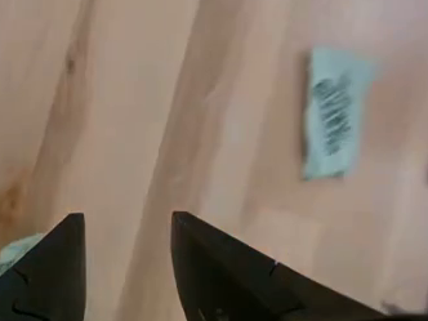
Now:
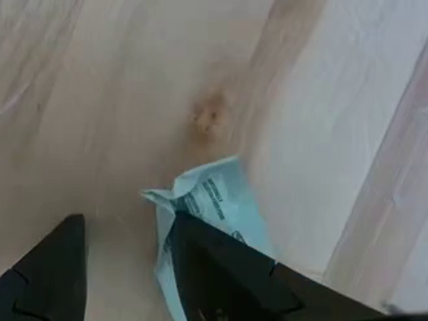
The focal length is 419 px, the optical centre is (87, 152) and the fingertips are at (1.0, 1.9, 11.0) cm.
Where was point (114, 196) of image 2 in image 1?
out of view
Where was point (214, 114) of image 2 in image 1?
[13, 202]
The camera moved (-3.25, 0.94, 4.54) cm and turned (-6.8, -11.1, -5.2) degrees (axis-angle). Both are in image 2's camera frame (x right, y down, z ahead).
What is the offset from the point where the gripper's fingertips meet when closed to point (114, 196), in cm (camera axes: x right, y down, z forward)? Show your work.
Same point in image 1: out of view, so can't triangulate
Estimated depth: about 11.4 cm
Right of the camera = (x - centre x) * depth / focal length = (114 - 87) * 11.4 / 419 = 0.7 cm
Down from the camera = (y - centre y) * depth / focal length = (196 - 152) * 11.4 / 419 = 1.2 cm
From the fingertips = (right, down, depth) - fingertips = (0.7, 1.2, 11.4) - (1.0, 1.9, 11.0) = (-0.3, -0.7, 0.4) cm
If I closed now, would that point be between the fingertips? maybe
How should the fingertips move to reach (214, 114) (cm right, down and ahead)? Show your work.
Same point in image 1: (13, 202)
Lens distortion: small
Without the rotation = (13, 202) rotated by (6.8, 11.1, 5.2) degrees = (93, 148)
Disparity in x = 93 - 214 = -121 px
Pixels from centre = 93 - 87 = 6 px
Depth = (focal length * move right - pixels from centre * move ahead) / disparity = (419 * (-3.25) - 6 * 4.54) / (-121) = (-1361.75 - 27.24) / (-121) = -1388.99 / (-121) = 11.5 cm
Right of the camera = (x - centre x) * depth / focal length = (214 - 87) * 11.5 / 419 = 3.5 cm
Down from the camera = (y - centre y) * depth / focal length = (114 - 152) * 11.5 / 419 = -1.0 cm
From the fingertips = (right, down, depth) - fingertips = (3.5, -1.0, 11.5) - (1.0, 1.9, 11.0) = (2.5, -2.9, 0.5) cm
If I closed now, would that point be between the fingertips? no
